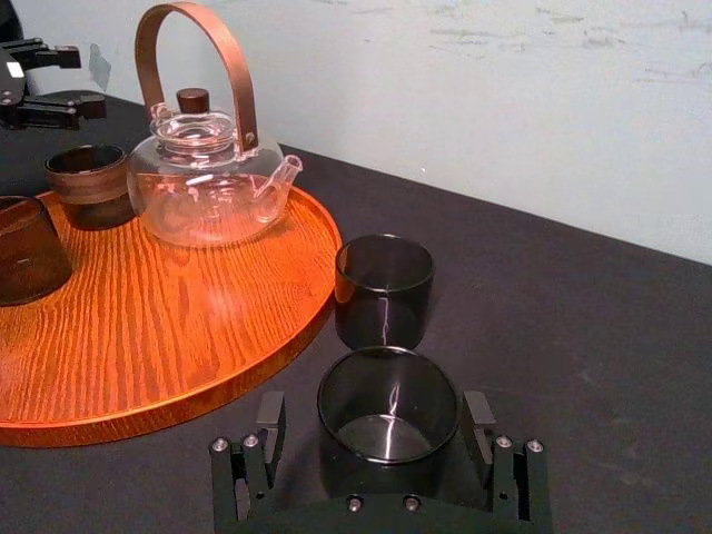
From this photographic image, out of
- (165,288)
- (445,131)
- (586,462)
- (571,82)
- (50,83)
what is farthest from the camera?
(50,83)

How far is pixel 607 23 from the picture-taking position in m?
0.36

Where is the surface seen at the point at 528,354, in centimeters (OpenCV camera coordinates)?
(11.6, 5.5, 29.8)

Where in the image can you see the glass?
(388,406)

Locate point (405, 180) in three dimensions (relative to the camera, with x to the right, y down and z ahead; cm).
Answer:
(5.6, -11.0, 51.8)

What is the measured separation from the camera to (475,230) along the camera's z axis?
43.0 cm

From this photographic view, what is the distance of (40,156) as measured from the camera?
0.56 metres

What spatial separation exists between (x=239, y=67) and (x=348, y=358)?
23.2cm

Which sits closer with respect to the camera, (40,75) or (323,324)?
(323,324)

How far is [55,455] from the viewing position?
9.17 inches

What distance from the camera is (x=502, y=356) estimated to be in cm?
29.6

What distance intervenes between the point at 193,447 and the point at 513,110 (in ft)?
1.31

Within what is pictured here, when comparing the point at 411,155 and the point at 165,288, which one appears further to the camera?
the point at 411,155

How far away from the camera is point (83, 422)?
0.748 feet

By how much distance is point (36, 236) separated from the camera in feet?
1.03

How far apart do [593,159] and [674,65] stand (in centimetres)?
9.2

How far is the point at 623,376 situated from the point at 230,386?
0.25 m

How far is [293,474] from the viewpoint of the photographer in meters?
0.23
